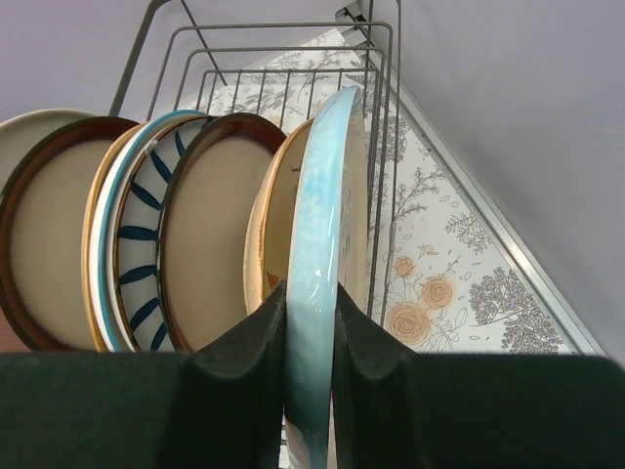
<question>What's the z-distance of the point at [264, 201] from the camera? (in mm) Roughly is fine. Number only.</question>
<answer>196</answer>
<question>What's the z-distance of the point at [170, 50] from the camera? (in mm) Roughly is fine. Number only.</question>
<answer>412</answer>
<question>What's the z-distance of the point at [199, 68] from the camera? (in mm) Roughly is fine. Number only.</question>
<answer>456</answer>
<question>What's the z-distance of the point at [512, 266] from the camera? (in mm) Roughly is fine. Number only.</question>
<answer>360</answer>
